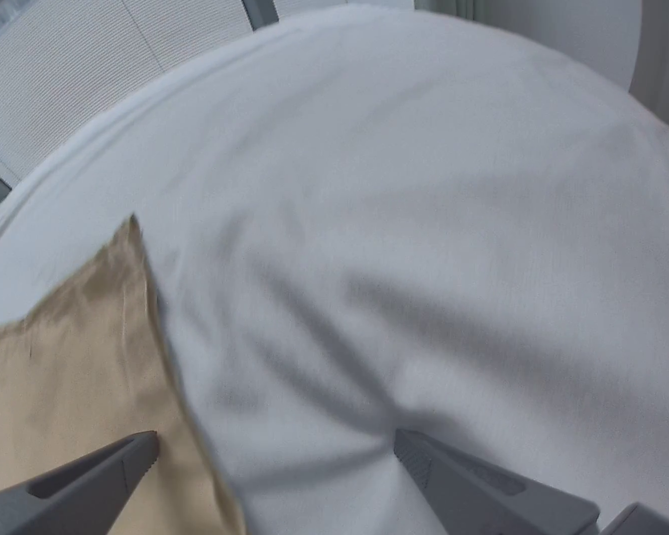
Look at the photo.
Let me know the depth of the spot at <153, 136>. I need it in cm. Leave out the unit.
27.0
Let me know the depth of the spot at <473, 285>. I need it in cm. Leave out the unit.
10.0
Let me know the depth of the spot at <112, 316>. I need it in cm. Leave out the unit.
11.3
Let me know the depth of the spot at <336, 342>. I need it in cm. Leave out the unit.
9.2
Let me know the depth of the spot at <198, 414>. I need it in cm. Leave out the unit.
8.1
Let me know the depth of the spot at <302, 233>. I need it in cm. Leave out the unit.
12.7
